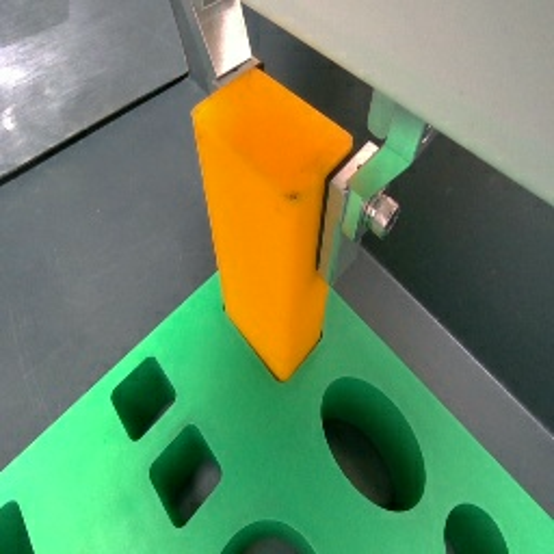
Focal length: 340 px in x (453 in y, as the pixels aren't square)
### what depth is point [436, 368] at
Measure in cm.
23.3 cm

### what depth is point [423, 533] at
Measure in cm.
14.9 cm

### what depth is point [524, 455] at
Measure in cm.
20.6 cm

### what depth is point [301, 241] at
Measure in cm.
11.6 cm

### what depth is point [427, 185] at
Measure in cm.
23.2 cm

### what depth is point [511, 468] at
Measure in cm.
20.3 cm

